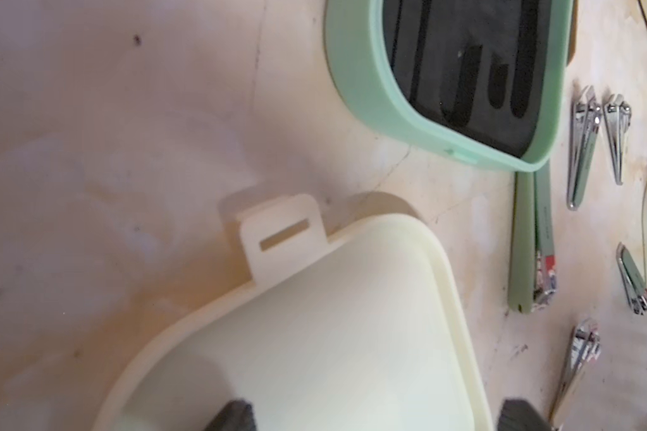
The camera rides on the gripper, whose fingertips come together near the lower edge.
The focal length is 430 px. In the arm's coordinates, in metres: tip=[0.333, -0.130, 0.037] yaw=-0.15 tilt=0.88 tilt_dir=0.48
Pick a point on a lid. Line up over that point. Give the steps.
Lid: pixel (339, 343)
Spot straight below the gripper: (305, 385)
Gap right in the picture: about 0.011 m
Gap up in the picture: about 0.007 m
Picture right, in the arm's axes = (cos(yaw), sin(yaw)) = (cos(-0.15), sin(-0.15)) = (0.989, -0.149)
Picture up, in the arm's axes = (-sin(yaw), cos(yaw)) = (0.149, 0.989)
Move = gap right * picture right + gap up * picture up = 0.011 * (0.989, -0.149) + 0.007 * (0.149, 0.989) = (0.012, 0.005) m
New position = tip + move = (0.333, -0.130) + (0.012, 0.005) = (0.345, -0.125) m
Length of the move = sqrt(0.012^2 + 0.005^2) = 0.013 m
Lined up to begin with (within 0.02 m)? 0.013 < 0.02, so yes
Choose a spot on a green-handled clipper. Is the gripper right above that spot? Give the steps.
Green-handled clipper: pixel (534, 261)
Spot straight below the gripper: (305, 385)
Gap right in the picture: about 0.110 m
Gap up in the picture: about 0.019 m
Picture right, in the arm's axes = (cos(yaw), sin(yaw)) = (cos(-0.15), sin(-0.15)) = (0.989, -0.149)
Picture up, in the arm's axes = (-sin(yaw), cos(yaw)) = (0.149, 0.989)
Move = gap right * picture right + gap up * picture up = 0.110 * (0.989, -0.149) + 0.019 * (0.149, 0.989) = (0.112, 0.002) m
New position = tip + move = (0.333, -0.130) + (0.112, 0.002) = (0.445, -0.128) m
Length of the move = sqrt(0.112^2 + 0.002^2) = 0.112 m
Lined up (within 0.02 m)? 0.112 >= 0.02, so no
